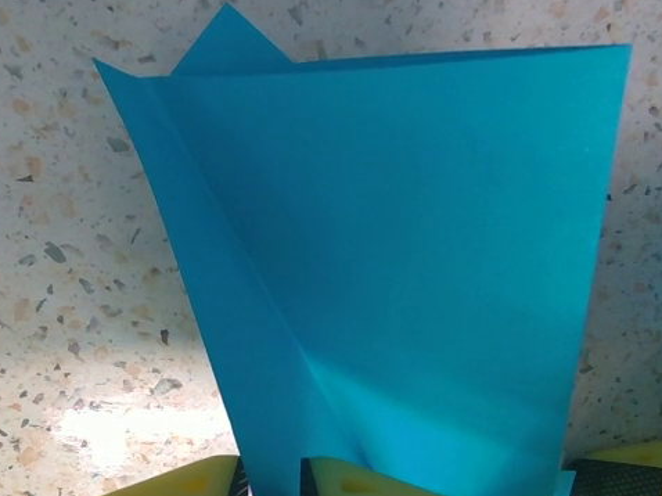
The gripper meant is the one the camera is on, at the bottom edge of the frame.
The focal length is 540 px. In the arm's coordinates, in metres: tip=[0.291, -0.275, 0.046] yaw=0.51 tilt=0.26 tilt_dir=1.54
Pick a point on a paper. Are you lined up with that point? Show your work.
Paper: at (382, 220)
Spot straight below the gripper: (271, 467)
Offset right in the picture ~ 0.023 m
Offset up in the picture ~ 0.042 m
Picture right, in the arm's axes = (cos(yaw), sin(yaw)) = (cos(0.51), sin(0.51)) = (0.873, 0.488)
Picture up, in the arm's axes = (-sin(yaw), cos(yaw)) = (-0.488, 0.873)
Move = offset right * picture right + offset up * picture up = 0.023 * (0.873, 0.488) + 0.042 * (-0.488, 0.873) = (0.000, 0.048) m
New position = tip + move = (0.291, -0.275) + (0.000, 0.048) = (0.291, -0.227) m
Length of the move = sqrt(0.000**2 + 0.048**2) = 0.048 m
Lined up (within 0.02 m)? 0.048 >= 0.02, so no
